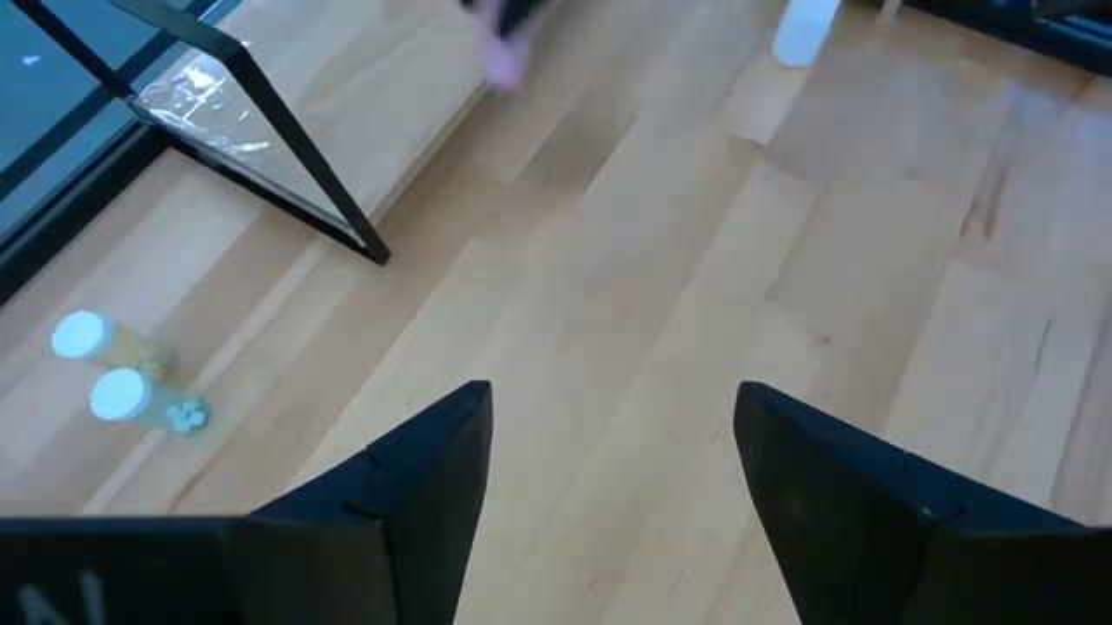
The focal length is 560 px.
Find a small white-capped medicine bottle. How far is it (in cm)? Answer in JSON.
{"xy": [129, 398], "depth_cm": 28.2}
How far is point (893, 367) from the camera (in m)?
0.344
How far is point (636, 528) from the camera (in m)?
0.312
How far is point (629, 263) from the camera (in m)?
0.373
